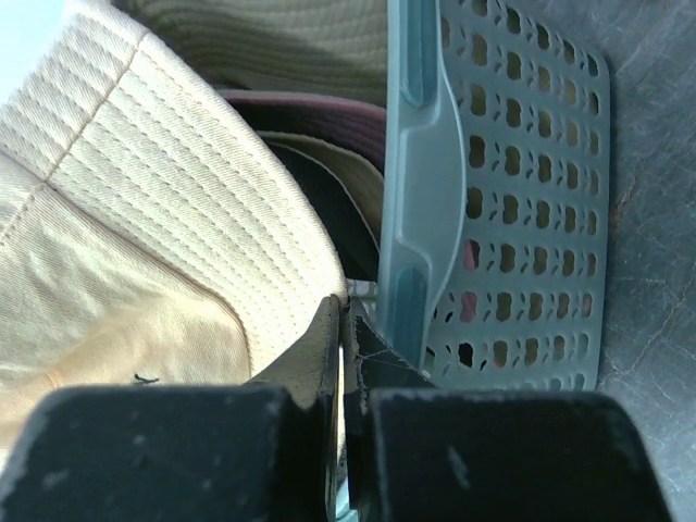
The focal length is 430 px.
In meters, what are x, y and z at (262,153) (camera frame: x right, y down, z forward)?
(-0.029, -0.037, 0.145)

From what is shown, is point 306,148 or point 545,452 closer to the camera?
point 545,452

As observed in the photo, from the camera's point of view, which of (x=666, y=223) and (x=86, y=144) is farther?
(x=666, y=223)

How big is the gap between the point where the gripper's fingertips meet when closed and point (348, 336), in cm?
4.3

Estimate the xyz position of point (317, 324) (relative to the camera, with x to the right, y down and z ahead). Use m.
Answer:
(-0.008, 0.017, 0.115)

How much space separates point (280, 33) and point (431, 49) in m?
0.063

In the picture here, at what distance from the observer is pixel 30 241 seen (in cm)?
17.4

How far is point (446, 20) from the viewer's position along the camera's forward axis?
0.170 m

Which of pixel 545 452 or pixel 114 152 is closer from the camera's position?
pixel 545 452

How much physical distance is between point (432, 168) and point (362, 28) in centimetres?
6.5

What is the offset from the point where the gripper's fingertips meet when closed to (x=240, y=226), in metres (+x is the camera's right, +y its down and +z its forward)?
(-0.039, -0.030, 0.011)

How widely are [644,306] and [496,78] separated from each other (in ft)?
0.481

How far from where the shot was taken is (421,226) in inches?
5.92

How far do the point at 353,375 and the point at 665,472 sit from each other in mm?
224

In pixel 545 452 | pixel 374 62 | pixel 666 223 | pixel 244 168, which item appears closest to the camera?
pixel 545 452

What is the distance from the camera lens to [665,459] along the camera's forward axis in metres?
0.214

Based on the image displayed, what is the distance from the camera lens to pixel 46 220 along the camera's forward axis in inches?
6.77

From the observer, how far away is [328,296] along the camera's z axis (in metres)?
0.144

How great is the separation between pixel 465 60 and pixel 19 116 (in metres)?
0.179

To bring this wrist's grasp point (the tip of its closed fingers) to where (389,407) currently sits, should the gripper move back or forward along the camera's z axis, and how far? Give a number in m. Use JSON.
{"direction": "back", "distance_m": 0.114}

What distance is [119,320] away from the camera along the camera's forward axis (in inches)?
7.29

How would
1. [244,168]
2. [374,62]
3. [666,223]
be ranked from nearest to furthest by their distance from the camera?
[244,168]
[374,62]
[666,223]

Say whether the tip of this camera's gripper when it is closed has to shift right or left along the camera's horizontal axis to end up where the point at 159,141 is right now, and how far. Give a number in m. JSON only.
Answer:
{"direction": "left", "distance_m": 0.069}

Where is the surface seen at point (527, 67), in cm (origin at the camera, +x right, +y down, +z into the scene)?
(8.5, -9.2, 19.9)

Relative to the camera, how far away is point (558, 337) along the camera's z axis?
0.213 m

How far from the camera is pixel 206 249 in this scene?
0.171 metres

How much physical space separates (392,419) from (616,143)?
0.272m
